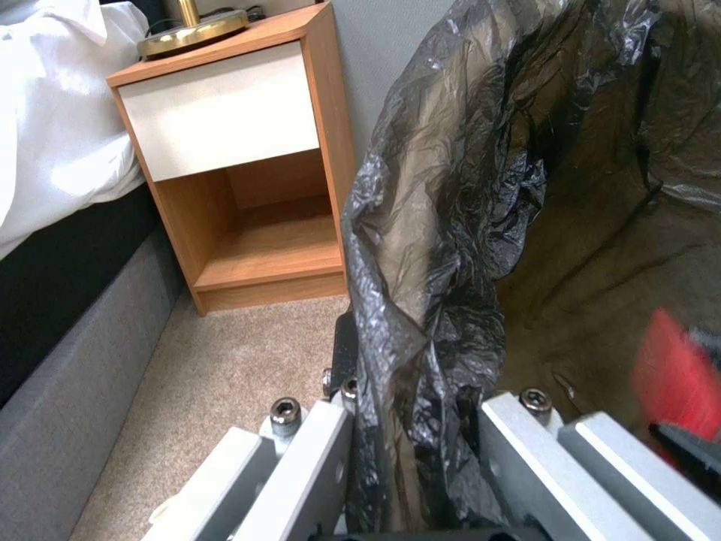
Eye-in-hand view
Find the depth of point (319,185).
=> 98.7 cm
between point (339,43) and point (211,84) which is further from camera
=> point (339,43)
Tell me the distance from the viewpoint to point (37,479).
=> 50.8 cm
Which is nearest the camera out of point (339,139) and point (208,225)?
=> point (339,139)
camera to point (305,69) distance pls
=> 59.2 cm
